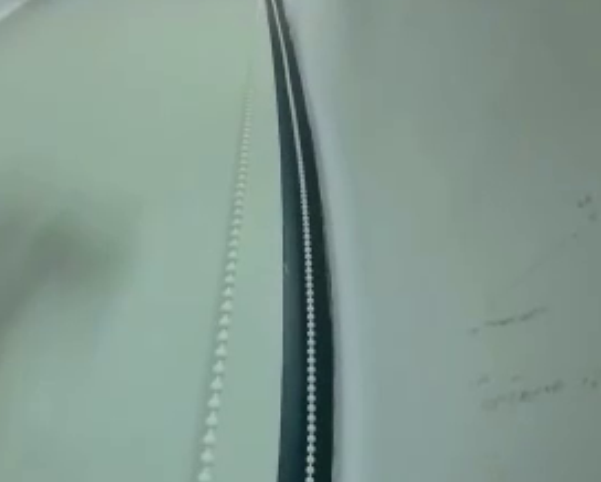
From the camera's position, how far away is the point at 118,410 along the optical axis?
0.531 feet

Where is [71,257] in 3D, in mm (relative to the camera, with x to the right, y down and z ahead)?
(-168, 2, 217)

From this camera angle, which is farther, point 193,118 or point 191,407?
point 193,118

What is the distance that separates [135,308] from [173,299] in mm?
28

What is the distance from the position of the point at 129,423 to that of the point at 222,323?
92mm

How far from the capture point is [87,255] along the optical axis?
0.22m

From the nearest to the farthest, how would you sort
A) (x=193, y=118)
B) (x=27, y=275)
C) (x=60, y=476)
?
(x=60, y=476)
(x=27, y=275)
(x=193, y=118)

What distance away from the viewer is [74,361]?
17.2cm

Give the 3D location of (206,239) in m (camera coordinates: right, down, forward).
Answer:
(-0.073, -0.003, 0.265)

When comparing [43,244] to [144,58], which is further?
[144,58]

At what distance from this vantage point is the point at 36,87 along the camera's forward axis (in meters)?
0.39

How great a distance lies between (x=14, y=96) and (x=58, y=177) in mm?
242

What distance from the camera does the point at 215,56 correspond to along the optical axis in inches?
18.40

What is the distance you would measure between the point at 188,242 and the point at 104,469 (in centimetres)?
17.9

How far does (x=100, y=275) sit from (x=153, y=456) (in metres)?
0.14

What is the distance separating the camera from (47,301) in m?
0.19

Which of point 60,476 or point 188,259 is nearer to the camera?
point 60,476

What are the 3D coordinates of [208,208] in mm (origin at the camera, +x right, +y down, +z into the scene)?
(-75, -29, 286)

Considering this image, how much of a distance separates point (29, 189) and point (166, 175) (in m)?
0.13

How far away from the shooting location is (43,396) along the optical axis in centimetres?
15.1

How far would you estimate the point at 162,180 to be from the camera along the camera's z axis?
29.0cm

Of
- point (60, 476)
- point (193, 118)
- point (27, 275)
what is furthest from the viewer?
point (193, 118)

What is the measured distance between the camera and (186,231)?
26.5 cm
